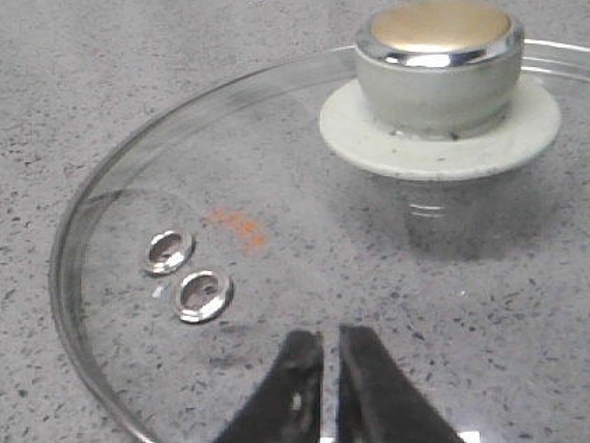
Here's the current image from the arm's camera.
Find the distance between point column 200, row 155 and the camera. Give it in centimetres.
=> 27.3 centimeters
Tell me how far into the scene point column 407, row 108 sits, measured from the camera. Give it in centimetres.
=> 19.5 centimeters
Distance of point column 401, row 234 from camera < 10 centimeters?
=> No
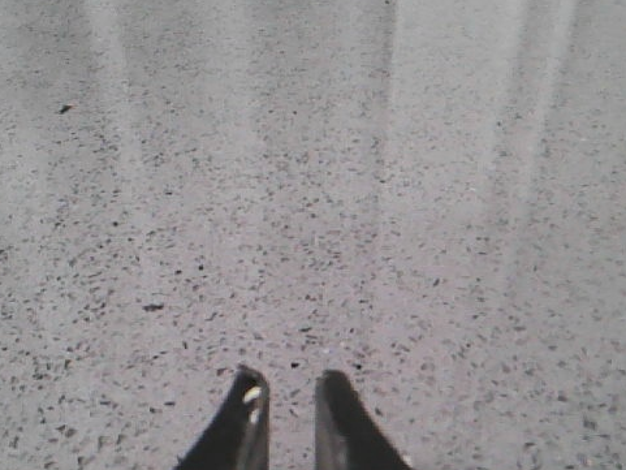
Find the distance between point column 210, row 167 and the camera. Give it in centimetres.
=> 26.2 centimeters
Tell me how far into the scene point column 12, row 179 sits, measured from the camera. Give it in centimetres.
=> 25.3 centimeters
Distance of point column 406, row 63 from camera < 10 centimeters?
=> No
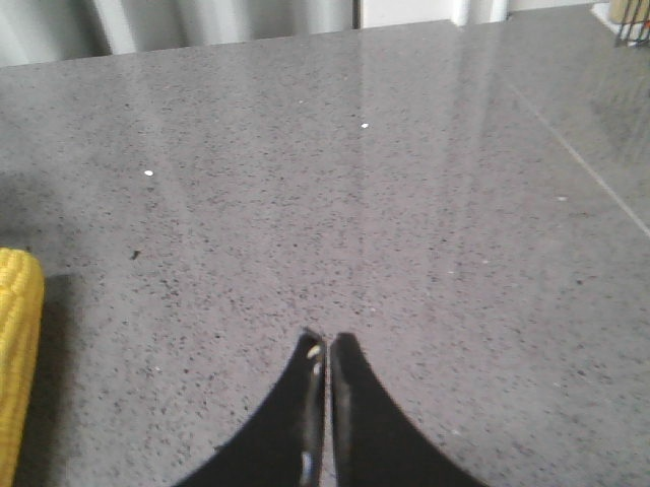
Find the distance between point column 90, row 85 and the camera. Give it in centimetres.
=> 53.1 centimeters
Tell me how far into the scene point column 390, row 140 sits, measured from the camera. Give it in centimetres.
=> 44.3 centimeters
Distance of point column 500, row 26 from camera < 120 centimeters?
=> Yes
